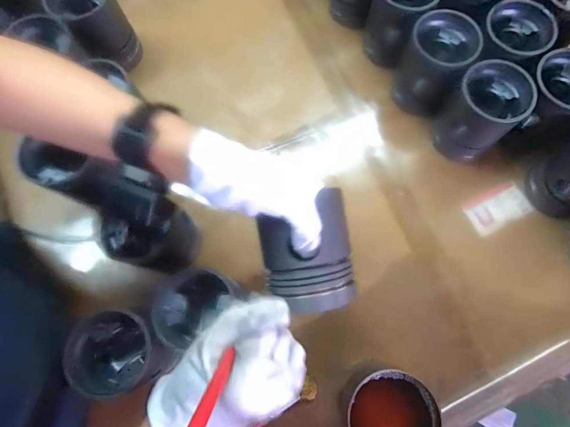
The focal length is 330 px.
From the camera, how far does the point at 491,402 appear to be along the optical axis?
0.415 metres

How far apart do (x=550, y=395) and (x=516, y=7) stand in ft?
4.475

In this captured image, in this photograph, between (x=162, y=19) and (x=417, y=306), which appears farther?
(x=162, y=19)

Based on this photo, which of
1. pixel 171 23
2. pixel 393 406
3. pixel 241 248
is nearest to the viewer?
pixel 393 406

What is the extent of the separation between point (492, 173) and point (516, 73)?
142mm

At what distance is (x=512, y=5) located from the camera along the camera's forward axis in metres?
0.459

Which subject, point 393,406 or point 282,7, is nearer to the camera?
point 393,406

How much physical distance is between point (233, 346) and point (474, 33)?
0.508 meters

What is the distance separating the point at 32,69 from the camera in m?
0.279

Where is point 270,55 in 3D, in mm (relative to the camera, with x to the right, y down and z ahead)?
(-24, -268, 573)

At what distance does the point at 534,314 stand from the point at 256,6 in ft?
2.167

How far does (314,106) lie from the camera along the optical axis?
0.542 metres

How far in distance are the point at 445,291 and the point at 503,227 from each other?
0.425ft

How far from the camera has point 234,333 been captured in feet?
0.769

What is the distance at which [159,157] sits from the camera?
284 millimetres

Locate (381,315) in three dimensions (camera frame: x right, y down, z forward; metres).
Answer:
(0.137, 0.144, 0.458)

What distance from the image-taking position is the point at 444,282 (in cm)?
45.7

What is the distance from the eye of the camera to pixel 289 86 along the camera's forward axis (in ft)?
1.820

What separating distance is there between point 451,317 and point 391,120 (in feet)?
1.013

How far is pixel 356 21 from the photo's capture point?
579mm

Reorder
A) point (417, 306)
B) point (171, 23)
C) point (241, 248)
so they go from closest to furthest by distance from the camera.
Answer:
point (417, 306), point (171, 23), point (241, 248)

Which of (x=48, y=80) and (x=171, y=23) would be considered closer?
(x=48, y=80)

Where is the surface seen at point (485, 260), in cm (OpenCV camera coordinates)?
(28.4, 6.8, 46.0)
